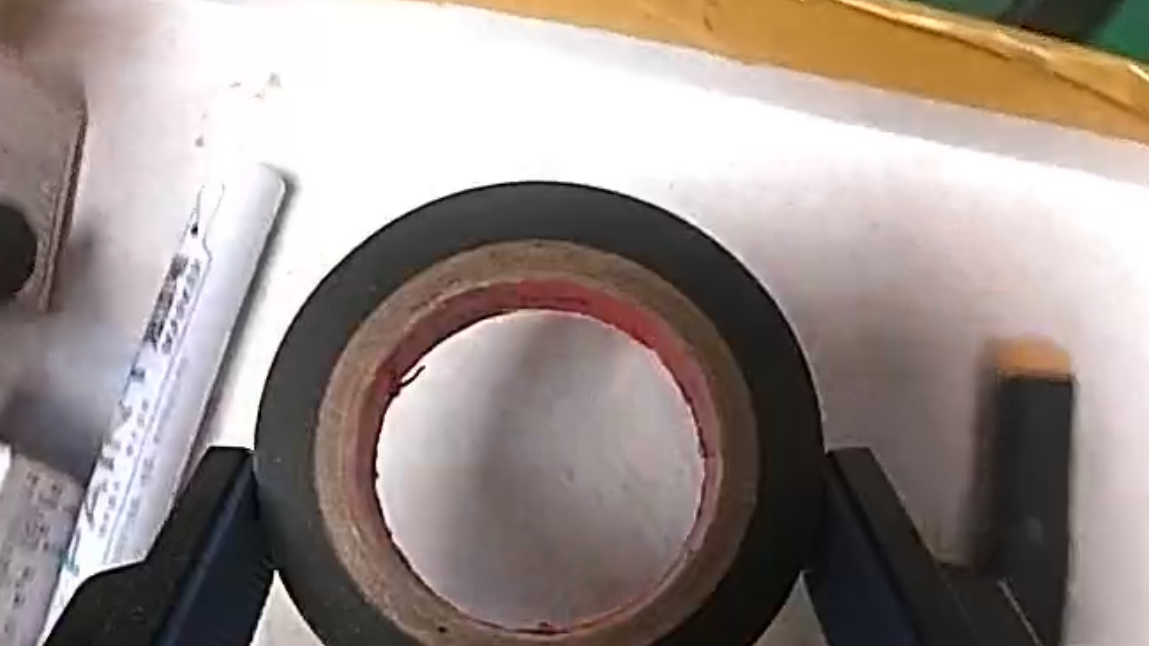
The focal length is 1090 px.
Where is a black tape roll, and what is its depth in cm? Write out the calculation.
Position in the image: (502, 249)
Endpoints: (258, 461), (821, 461)
Size in the image = 821 - 258 = 563 px
Physical size ≈ 6.0 cm
Depth = focal length * physical size / size in the image = 1090 * 6.0 / 563 = 11.6 cm
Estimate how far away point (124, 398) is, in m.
0.175
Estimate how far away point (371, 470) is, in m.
0.115
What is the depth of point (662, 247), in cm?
11.8
